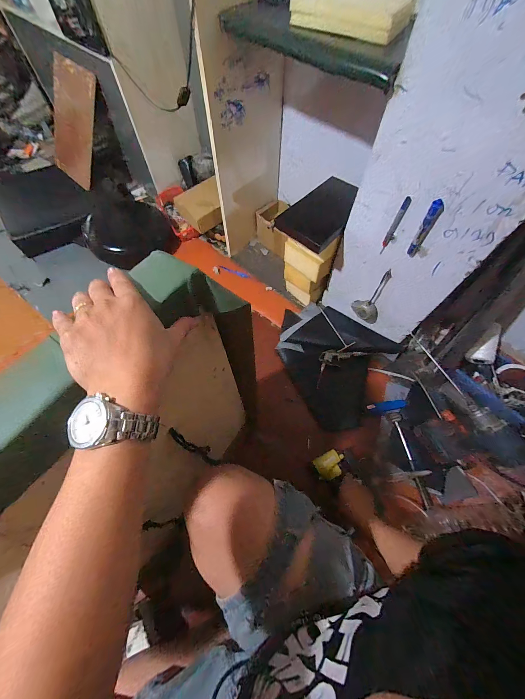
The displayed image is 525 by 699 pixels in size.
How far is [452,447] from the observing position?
73.8 centimetres

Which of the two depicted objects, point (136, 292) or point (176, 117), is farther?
point (176, 117)

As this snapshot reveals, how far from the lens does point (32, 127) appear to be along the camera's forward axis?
1382mm

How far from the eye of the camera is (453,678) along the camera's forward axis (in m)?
0.209

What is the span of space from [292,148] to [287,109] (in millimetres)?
107

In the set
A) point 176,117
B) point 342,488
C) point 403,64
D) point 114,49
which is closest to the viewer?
point 403,64

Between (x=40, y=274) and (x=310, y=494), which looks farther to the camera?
(x=40, y=274)

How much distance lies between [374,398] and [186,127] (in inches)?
49.85

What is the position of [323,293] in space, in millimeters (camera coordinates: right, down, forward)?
(229, -210, 979)

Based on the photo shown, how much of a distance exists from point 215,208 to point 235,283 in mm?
306

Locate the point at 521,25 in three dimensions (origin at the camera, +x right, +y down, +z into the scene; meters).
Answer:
(0.339, -0.425, 0.342)

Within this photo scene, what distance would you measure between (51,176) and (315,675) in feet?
6.559

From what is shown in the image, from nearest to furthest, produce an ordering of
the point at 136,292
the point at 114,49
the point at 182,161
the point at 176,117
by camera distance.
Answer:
the point at 136,292 < the point at 114,49 < the point at 176,117 < the point at 182,161

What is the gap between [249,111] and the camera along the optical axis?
0.764 m

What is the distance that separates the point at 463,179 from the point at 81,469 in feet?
2.338

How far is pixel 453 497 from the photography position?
2.465 ft

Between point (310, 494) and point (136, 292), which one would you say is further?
point (310, 494)

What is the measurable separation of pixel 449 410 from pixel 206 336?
0.775m

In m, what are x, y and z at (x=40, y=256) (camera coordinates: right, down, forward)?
(-0.908, -0.379, 1.069)

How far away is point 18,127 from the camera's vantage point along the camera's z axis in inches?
53.44

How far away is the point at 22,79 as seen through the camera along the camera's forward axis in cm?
130.2

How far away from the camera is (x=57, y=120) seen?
1.053 m

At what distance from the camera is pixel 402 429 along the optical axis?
0.788 m
